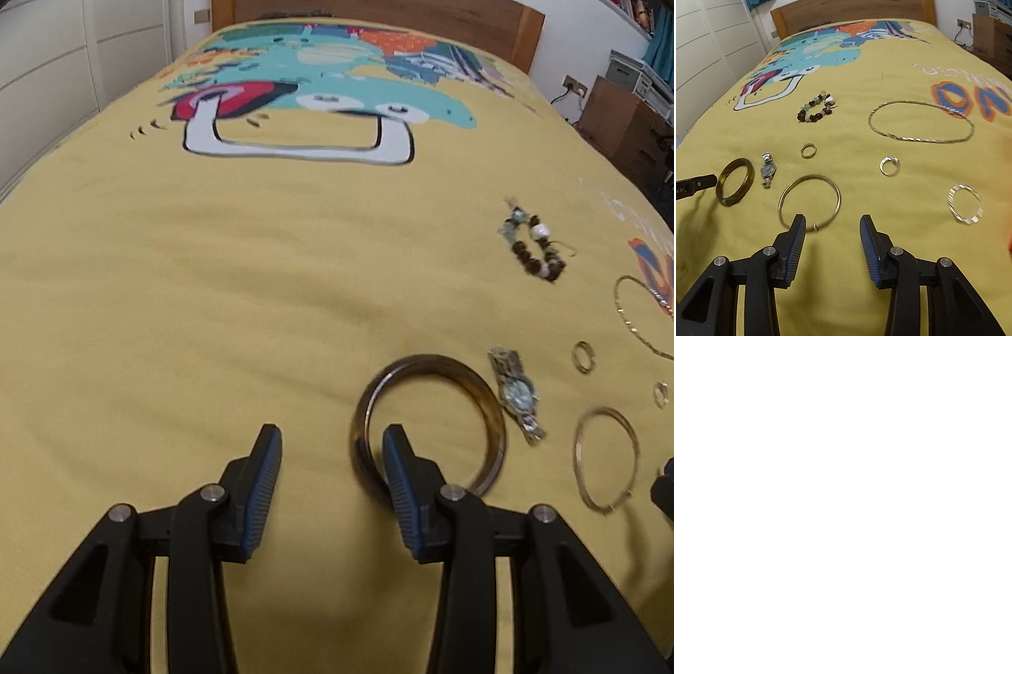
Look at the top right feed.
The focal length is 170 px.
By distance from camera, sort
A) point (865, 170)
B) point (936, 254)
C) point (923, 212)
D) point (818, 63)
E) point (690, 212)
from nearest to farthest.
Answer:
point (936, 254) < point (923, 212) < point (865, 170) < point (690, 212) < point (818, 63)

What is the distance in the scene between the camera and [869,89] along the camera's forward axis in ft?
0.90

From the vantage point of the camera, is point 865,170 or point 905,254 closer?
point 905,254

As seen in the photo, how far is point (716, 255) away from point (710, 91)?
4.424 ft

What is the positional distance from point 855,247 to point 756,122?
29.4cm

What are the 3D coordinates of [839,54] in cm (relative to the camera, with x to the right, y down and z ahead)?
(-0.9, -41.6, 51.8)

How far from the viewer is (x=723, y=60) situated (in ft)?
3.05

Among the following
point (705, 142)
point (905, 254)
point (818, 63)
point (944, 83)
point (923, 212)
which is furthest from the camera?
point (818, 63)

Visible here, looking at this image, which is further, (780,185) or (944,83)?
(944,83)

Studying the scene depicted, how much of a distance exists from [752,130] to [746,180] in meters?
0.13

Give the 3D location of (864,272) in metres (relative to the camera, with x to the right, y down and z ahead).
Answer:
(0.017, 0.080, 0.112)

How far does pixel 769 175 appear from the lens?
0.20 m

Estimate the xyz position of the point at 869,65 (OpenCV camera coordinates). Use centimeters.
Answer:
(6.7, -25.9, 36.8)

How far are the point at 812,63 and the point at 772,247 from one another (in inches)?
22.05

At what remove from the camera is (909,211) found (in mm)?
136

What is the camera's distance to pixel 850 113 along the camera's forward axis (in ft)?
0.78

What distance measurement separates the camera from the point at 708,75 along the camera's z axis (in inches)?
32.68

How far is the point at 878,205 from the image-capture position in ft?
0.48

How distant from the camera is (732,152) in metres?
0.25

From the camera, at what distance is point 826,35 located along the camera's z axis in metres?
0.94

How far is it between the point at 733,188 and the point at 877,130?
0.21 metres

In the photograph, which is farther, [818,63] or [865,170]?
[818,63]

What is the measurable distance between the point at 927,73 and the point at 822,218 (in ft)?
1.18
